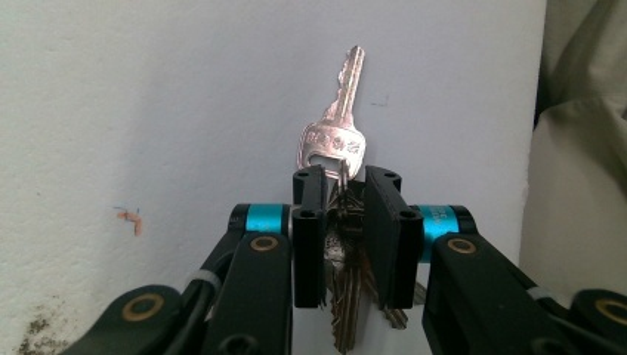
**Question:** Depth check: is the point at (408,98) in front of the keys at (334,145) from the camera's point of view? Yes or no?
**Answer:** No

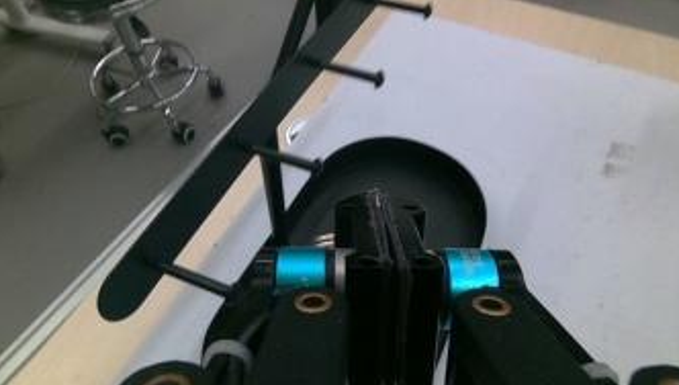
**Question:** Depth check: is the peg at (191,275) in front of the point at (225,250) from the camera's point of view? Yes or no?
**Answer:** Yes

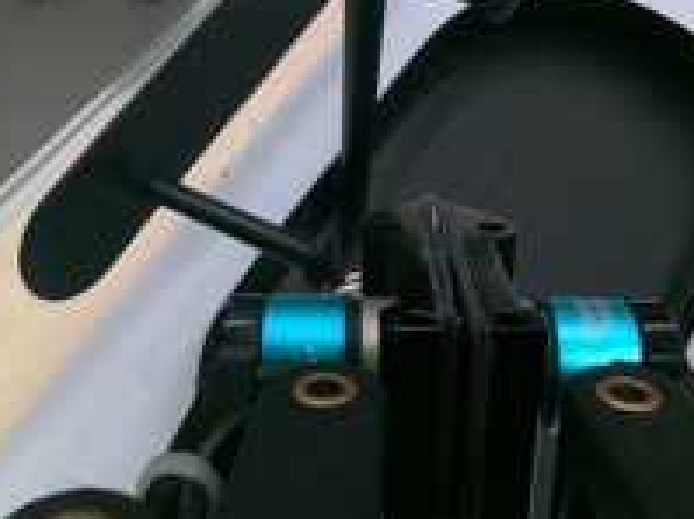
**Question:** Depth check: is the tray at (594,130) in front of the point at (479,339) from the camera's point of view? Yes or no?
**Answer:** No

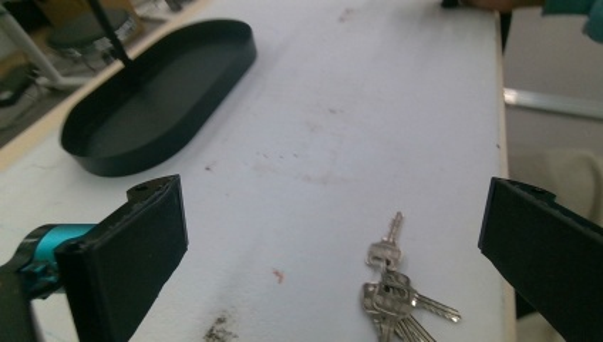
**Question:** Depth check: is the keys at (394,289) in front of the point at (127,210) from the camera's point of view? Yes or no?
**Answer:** No

